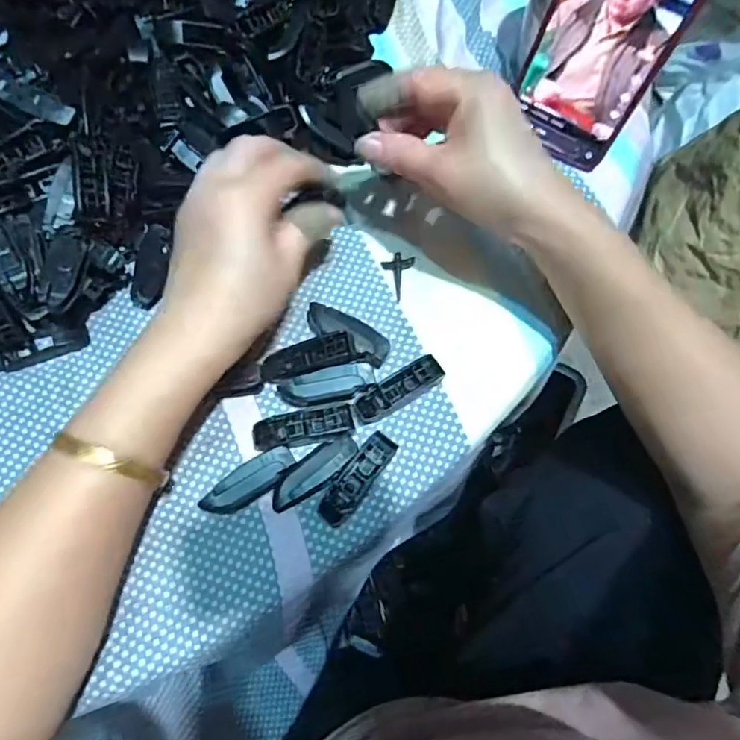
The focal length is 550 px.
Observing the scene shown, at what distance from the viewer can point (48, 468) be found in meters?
0.237

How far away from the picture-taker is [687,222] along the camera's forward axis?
95.3cm

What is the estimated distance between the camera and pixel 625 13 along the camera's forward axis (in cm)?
32.3

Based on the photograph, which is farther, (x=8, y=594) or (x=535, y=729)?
(x=535, y=729)

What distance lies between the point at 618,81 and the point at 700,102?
1.119 meters

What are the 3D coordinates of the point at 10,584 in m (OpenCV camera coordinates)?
(-0.150, 0.089, 0.225)

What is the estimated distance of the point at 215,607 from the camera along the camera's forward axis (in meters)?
0.289

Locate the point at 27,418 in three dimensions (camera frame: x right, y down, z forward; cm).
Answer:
(-22.9, 3.2, 36.2)

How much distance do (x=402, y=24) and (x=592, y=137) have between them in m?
0.182

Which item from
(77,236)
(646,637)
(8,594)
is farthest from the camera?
(646,637)

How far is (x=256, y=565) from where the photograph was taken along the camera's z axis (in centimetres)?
29.7

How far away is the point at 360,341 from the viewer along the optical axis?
32.5 centimetres

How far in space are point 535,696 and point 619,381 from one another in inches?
8.14

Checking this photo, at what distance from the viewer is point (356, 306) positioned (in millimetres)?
351

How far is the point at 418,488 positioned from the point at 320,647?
0.300 meters

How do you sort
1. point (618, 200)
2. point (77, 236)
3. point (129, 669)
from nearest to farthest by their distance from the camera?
point (129, 669)
point (77, 236)
point (618, 200)

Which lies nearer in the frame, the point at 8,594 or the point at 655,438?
the point at 8,594

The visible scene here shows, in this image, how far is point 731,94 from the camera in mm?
1184

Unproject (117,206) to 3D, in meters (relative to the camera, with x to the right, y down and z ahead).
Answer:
(-0.154, -0.099, 0.328)

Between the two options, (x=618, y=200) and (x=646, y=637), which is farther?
(x=618, y=200)

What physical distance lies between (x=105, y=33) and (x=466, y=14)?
0.271 metres

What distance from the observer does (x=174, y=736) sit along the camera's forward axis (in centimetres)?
43.5
